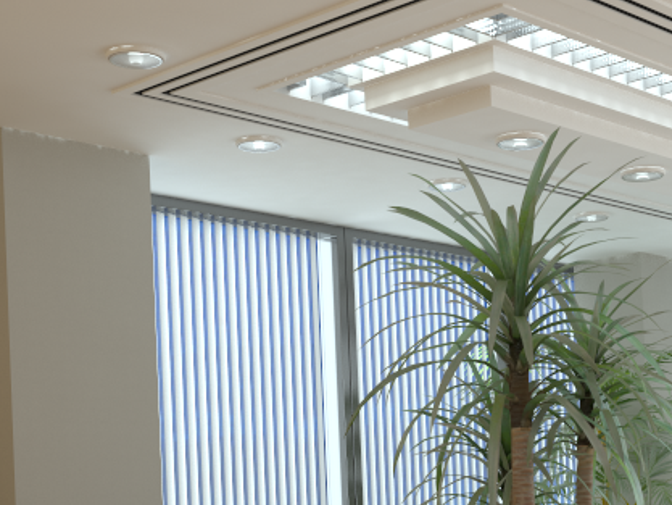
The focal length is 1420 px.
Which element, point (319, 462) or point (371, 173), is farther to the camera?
point (319, 462)

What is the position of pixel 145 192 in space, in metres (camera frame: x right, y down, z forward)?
(-0.92, -0.27, 7.22)

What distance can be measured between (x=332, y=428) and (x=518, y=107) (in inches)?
135

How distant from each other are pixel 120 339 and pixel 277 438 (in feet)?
5.98

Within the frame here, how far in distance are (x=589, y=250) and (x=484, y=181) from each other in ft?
7.75

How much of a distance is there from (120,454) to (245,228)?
2.21 metres

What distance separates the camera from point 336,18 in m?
5.38

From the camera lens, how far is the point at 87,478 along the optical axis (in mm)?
6704

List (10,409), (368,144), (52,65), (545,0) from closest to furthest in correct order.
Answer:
(545,0) → (52,65) → (10,409) → (368,144)

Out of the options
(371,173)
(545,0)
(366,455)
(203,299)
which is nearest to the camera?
(545,0)

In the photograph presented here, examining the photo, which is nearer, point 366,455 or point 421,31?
point 421,31

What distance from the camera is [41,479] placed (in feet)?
21.4

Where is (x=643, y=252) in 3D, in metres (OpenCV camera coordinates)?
(2.20, -0.01, 10.17)

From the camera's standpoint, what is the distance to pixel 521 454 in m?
3.05

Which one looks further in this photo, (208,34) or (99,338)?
(99,338)

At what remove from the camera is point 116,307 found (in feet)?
22.9

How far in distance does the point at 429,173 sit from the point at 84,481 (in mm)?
2463

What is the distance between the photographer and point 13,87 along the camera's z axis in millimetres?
6180

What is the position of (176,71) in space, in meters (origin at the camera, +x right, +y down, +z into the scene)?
(-0.62, -0.70, 5.95)

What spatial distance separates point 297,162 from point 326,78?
1.35m

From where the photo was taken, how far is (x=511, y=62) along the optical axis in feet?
19.0

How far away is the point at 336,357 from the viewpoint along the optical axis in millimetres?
8898

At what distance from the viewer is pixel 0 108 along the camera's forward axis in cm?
647
